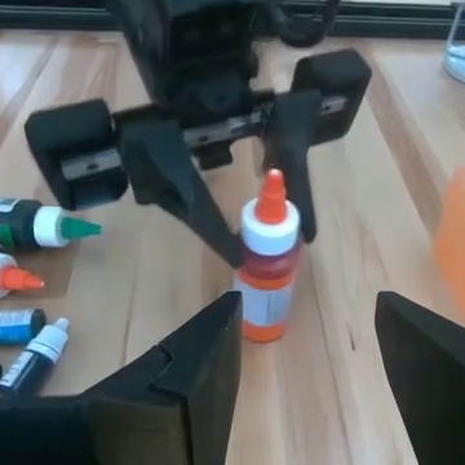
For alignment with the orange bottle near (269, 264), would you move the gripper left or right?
Left
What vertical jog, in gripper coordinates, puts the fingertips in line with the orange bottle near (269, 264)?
Down by 2.7 cm
